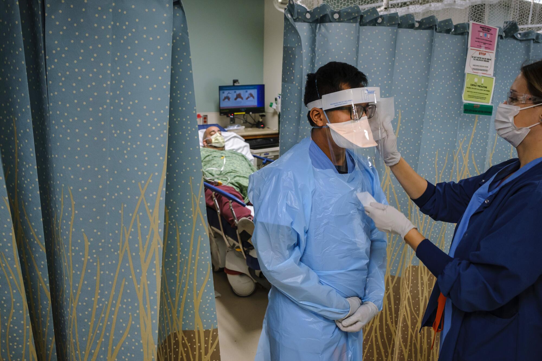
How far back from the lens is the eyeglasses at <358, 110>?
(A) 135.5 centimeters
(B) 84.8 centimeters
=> A
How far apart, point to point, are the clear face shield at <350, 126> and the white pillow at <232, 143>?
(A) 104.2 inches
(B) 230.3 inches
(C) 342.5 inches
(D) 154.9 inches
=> A
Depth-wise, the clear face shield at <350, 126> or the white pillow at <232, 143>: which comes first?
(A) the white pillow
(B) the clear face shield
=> B
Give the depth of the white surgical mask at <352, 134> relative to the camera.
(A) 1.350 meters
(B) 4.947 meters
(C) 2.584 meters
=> A
